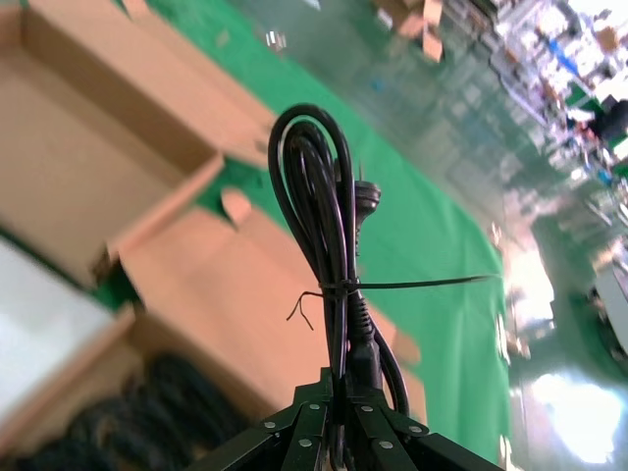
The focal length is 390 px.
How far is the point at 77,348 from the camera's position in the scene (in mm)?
284

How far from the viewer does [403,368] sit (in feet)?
1.510

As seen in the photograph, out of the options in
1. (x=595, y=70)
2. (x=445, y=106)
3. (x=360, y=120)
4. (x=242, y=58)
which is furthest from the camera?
(x=595, y=70)

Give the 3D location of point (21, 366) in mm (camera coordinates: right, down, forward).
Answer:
(-201, 88, 259)

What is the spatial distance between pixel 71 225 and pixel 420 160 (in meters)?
2.828

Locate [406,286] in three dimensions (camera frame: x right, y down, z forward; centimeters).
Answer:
(13.0, 6.9, 55.3)

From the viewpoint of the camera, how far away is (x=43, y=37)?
0.388 m

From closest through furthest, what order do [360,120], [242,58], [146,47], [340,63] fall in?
[146,47] < [242,58] < [360,120] < [340,63]

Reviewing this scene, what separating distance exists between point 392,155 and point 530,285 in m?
2.620

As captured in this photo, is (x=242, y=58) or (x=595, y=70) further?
(x=595, y=70)

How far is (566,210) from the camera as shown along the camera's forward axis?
14.077 ft

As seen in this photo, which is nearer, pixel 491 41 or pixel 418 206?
pixel 418 206

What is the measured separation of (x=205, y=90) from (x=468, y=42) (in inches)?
245.47

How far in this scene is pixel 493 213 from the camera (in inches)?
124.85

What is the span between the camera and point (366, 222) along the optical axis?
58.7cm

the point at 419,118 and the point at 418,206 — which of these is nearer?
the point at 418,206

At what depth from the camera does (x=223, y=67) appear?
59.1 centimetres

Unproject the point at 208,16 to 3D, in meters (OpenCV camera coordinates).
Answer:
(-0.182, -0.375, 0.644)

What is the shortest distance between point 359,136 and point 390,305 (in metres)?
0.347

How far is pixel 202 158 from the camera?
419 mm

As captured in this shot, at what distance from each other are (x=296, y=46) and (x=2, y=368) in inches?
110.28

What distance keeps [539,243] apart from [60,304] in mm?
3774

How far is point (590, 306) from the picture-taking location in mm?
3257
